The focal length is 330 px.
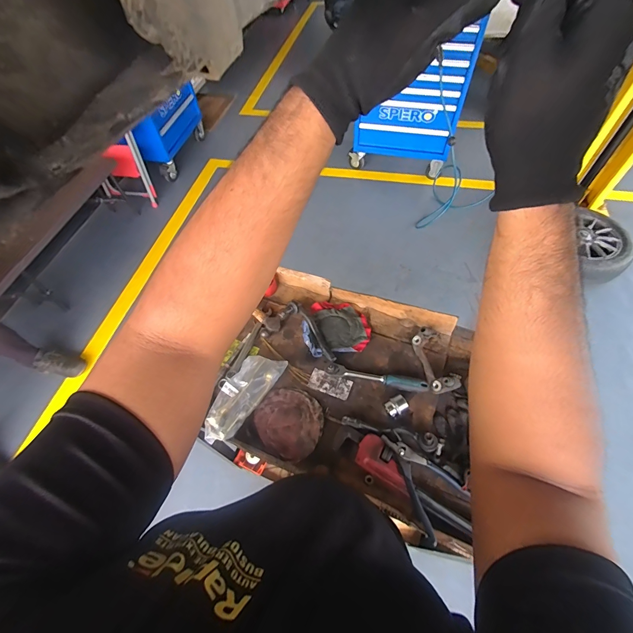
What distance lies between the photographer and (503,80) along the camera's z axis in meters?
0.203

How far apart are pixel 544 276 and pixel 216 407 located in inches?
26.20

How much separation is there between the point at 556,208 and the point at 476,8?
131mm

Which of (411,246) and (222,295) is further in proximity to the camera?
(411,246)

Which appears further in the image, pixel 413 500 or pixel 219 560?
pixel 413 500

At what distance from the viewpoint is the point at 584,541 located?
0.725ft

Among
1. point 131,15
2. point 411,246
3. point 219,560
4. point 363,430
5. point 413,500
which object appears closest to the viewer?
point 131,15

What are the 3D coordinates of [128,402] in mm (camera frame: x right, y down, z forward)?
(-138, 63, 242)

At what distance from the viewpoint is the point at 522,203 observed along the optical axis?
0.218m

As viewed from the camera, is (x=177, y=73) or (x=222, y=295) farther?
(x=222, y=295)

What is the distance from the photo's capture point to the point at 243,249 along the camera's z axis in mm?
258

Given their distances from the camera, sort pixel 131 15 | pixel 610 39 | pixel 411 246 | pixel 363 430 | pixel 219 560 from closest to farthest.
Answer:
1. pixel 131 15
2. pixel 610 39
3. pixel 219 560
4. pixel 363 430
5. pixel 411 246

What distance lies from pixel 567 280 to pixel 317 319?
67.5 cm

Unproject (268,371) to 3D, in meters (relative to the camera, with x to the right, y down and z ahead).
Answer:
(-0.115, 0.131, 0.789)

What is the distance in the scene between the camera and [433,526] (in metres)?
0.595

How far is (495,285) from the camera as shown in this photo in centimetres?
25.5

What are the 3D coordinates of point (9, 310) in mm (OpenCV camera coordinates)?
(-1825, -37, 1958)

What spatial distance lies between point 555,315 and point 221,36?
0.832ft

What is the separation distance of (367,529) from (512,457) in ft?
0.620

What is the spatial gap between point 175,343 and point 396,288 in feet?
5.928

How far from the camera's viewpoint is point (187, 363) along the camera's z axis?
27.1 centimetres

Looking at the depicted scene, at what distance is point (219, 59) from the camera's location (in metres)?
0.100

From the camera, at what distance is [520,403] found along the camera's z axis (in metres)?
0.257
